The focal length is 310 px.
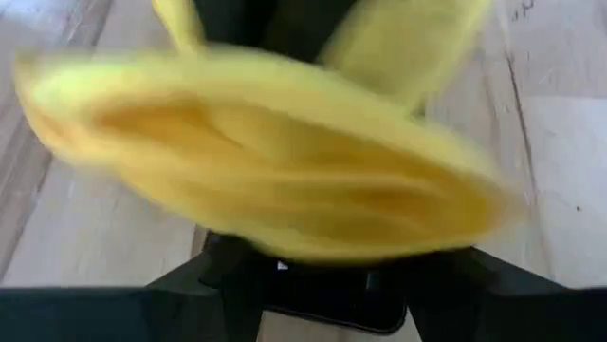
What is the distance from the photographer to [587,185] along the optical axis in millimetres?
137

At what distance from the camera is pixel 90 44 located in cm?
16.5

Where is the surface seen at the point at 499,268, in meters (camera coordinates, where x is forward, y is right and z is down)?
(0.065, 0.041, 0.020)

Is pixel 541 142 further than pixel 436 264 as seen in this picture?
Yes

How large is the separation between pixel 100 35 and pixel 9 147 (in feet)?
0.239

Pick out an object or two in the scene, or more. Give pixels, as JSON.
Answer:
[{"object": "cloth", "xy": [266, 161]}]

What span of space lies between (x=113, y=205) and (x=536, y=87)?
0.211 m

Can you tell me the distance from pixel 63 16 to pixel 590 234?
0.943 ft

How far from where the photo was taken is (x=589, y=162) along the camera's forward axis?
139 mm

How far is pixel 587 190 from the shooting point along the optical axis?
0.448 feet

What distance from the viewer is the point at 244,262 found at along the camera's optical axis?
70mm

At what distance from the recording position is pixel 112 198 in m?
0.143

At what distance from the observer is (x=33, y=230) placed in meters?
0.140

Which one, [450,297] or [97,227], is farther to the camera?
[97,227]

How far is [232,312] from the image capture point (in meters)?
0.062

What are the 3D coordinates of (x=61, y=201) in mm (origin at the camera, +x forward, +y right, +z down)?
(143, -115, 13)

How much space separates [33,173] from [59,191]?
0.055 ft

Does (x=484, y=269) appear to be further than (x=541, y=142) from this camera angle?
No
